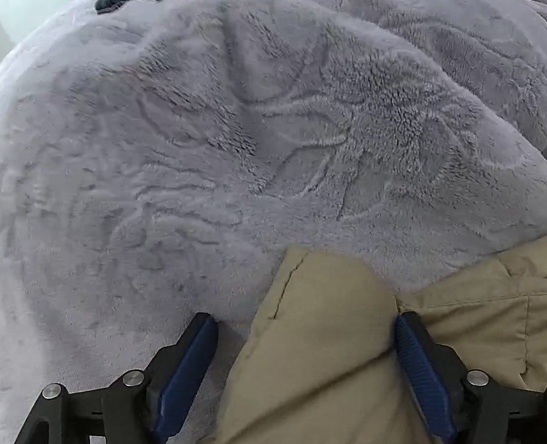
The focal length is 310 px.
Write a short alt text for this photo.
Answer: Gripper fingers at a folded khaki cloth item on a fuzzy grey blanket.
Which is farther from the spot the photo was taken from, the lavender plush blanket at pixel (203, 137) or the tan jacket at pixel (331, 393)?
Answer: lavender plush blanket
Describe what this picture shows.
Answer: A gripper with two dark fingers is at a piece of khaki fabric lying on a soft plush surface.
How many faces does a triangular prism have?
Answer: five
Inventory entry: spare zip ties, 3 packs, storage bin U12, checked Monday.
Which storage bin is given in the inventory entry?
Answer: U12
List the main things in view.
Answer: plush blanket, khaki fabric item, gripper fingers
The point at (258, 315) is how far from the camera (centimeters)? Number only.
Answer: 9.5
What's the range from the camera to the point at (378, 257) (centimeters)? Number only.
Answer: 10.8
